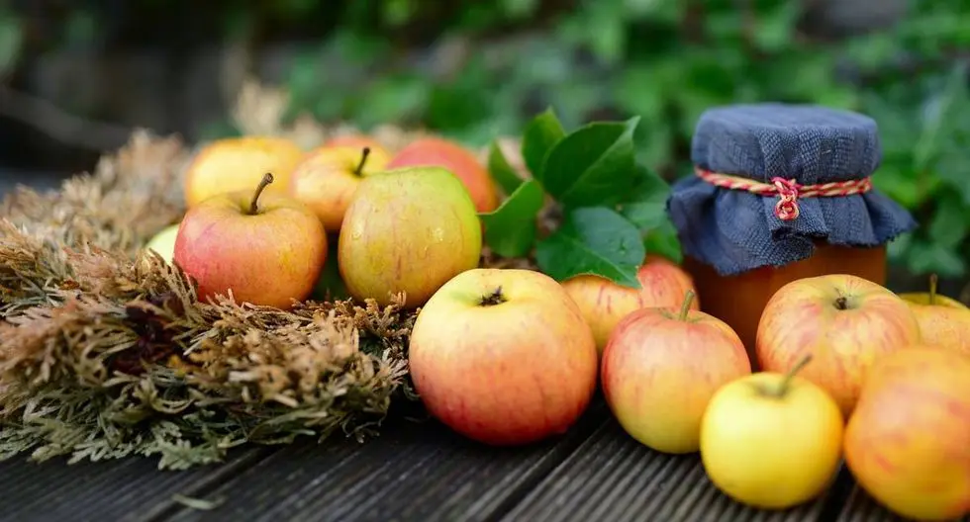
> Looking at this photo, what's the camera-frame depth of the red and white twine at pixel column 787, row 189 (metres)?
It's 0.522 metres away.
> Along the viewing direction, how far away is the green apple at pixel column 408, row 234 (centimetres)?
That's 52.1 centimetres.
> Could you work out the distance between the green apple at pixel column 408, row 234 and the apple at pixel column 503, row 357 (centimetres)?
roughly 8.1 centimetres
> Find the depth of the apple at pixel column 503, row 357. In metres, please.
0.472 metres.
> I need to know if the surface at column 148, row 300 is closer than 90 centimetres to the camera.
Yes.
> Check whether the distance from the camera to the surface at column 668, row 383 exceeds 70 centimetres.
No.
